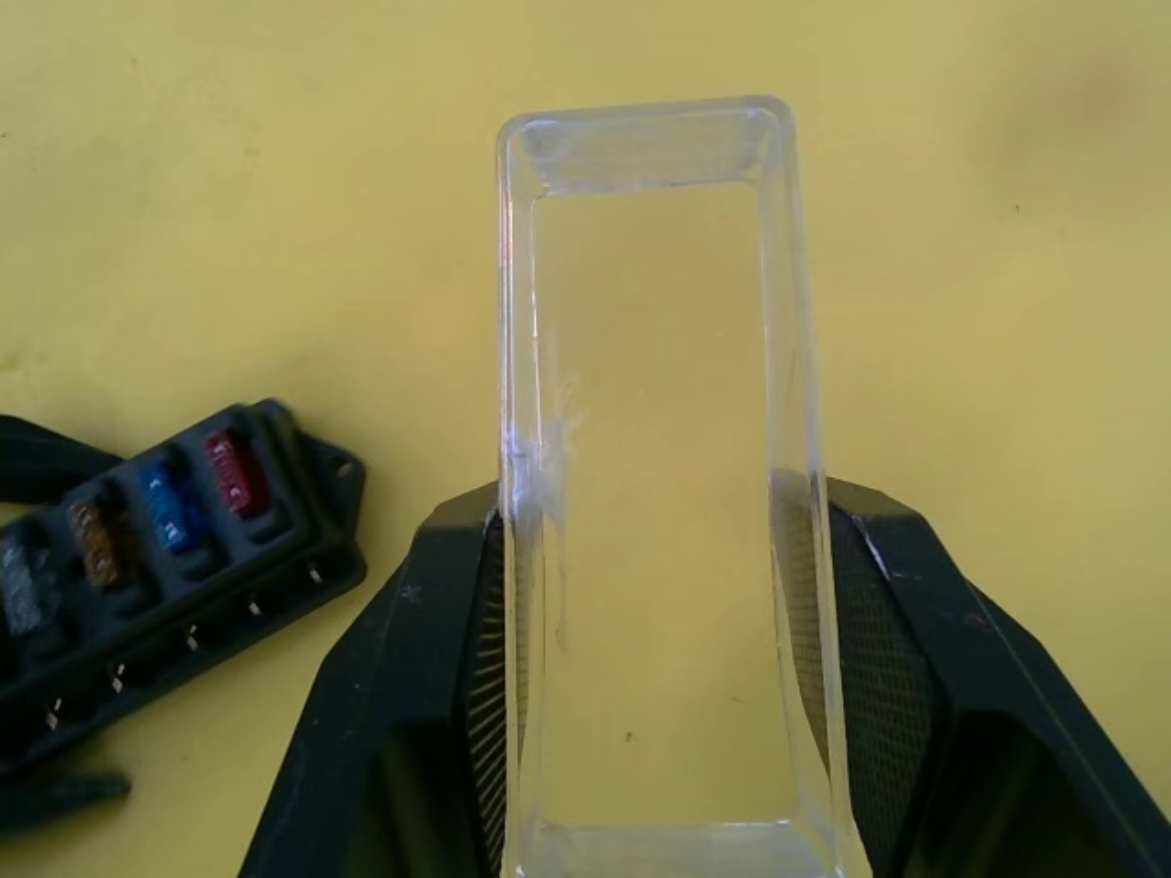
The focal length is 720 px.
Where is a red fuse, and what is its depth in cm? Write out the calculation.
Pixel: (238, 474)
Endpoints: (221, 432), (253, 514)
Size in the image = √((253 − 221)² + (514 − 432)²) = 88 px
True size ≈ 1.9 cm
Depth = focal length × true size ÷ size in the image = 720 × 1.9 ÷ 88 = 15.5 cm
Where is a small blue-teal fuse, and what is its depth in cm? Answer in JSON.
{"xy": [176, 531], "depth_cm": 14.4}
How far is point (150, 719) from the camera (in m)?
0.157
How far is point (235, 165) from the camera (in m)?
0.198
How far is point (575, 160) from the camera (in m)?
0.094
